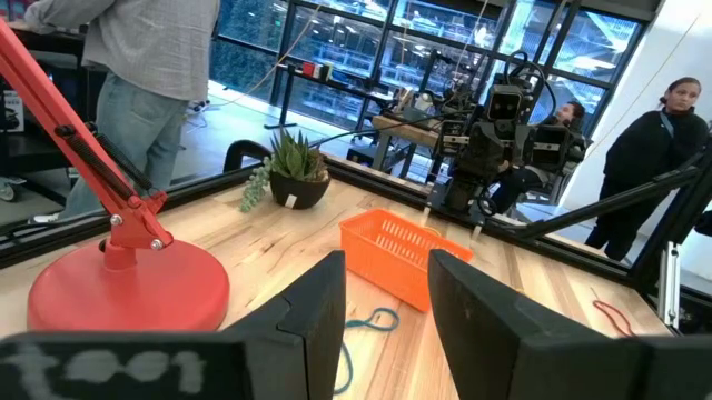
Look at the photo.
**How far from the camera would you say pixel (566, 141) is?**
53.5cm

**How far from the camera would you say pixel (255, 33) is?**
486.4cm

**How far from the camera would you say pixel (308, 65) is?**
463.5cm

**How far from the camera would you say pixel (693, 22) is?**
310.4cm

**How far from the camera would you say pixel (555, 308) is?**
51.7cm

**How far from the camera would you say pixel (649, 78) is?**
331.1cm

